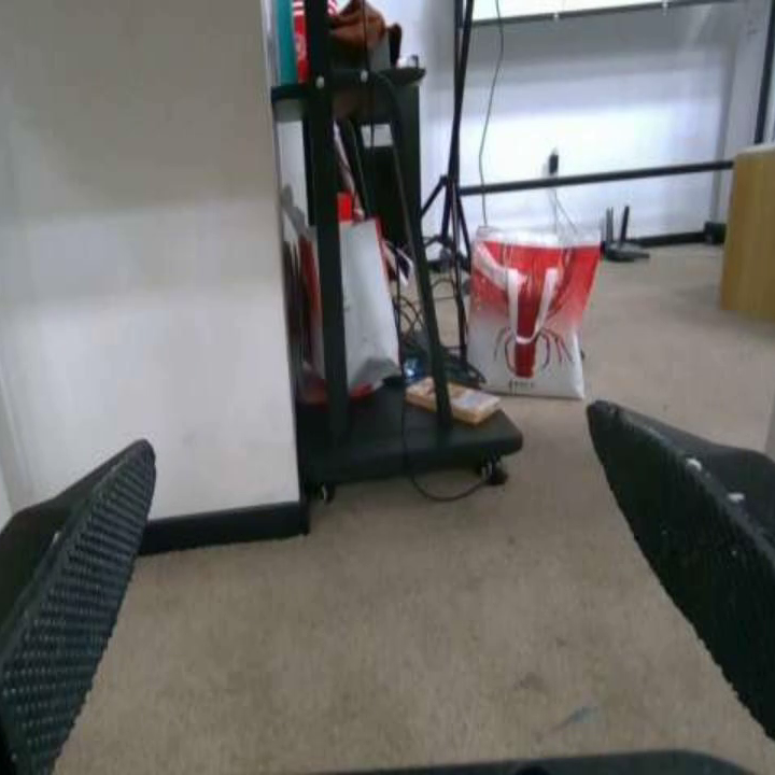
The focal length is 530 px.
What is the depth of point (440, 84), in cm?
264.9
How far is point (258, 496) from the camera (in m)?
0.911
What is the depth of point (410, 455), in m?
0.971
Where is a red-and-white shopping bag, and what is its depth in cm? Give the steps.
Pixel: (530, 276)
Endpoints: (470, 309), (583, 315)
Apparent size = sqrt((583 - 470)^2 + (315 - 309)^2) = 113 px
True size ≈ 26.3 cm
Depth = focal length * true size / apparent size = 530 * 26.3 / 113 = 123.4 cm
